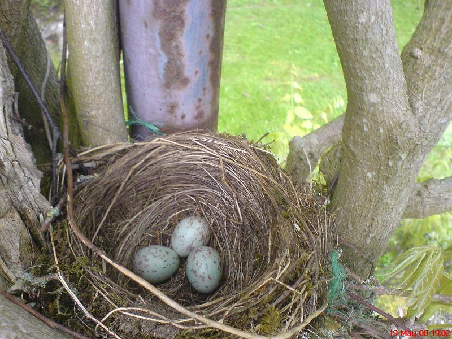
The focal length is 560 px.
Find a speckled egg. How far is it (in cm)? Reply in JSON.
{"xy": [155, 263], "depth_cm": 40.5}
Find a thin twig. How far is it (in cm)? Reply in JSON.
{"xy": [379, 311], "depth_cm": 30.5}
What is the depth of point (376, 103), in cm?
29.7
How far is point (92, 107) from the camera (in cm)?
37.7
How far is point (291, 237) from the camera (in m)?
0.349
